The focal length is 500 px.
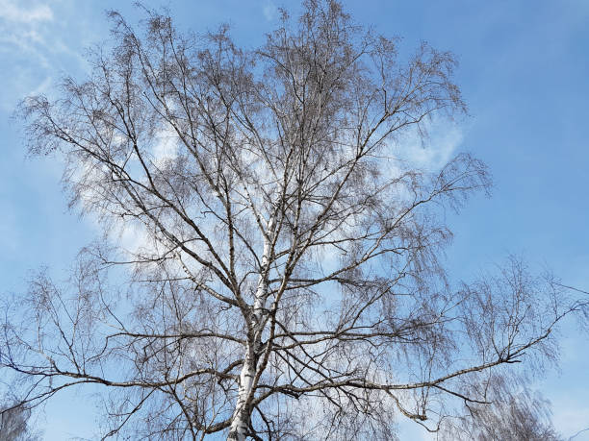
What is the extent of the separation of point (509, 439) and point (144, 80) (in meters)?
14.2

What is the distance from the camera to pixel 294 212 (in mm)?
7117

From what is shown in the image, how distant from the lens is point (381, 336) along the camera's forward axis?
245 inches

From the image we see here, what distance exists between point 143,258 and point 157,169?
129 centimetres

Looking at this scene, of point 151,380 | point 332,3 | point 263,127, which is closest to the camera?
point 151,380

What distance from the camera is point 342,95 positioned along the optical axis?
752 centimetres

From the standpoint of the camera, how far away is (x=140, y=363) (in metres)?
5.99

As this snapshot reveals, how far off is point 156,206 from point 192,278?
44.8 inches

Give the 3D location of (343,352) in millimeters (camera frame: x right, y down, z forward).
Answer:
(608, 1649, 6277)

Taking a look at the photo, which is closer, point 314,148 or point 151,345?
point 151,345

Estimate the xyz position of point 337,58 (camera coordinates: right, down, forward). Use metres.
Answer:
(0.60, -2.30, 7.09)

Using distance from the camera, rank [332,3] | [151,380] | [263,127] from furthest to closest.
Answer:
[263,127] > [332,3] > [151,380]

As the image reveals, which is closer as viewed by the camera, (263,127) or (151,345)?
(151,345)

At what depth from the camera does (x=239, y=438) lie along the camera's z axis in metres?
5.29

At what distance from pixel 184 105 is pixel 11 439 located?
622 inches

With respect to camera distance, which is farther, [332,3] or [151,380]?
[332,3]

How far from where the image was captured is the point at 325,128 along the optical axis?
24.6 ft

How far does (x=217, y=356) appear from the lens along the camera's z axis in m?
5.92

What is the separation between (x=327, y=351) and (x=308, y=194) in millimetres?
2402

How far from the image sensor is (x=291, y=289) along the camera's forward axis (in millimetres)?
6930

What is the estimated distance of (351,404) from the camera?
20.5 feet

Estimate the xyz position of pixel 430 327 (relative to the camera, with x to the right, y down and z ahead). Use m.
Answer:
(1.62, 1.27, 5.98)

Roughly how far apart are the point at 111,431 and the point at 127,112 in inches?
147
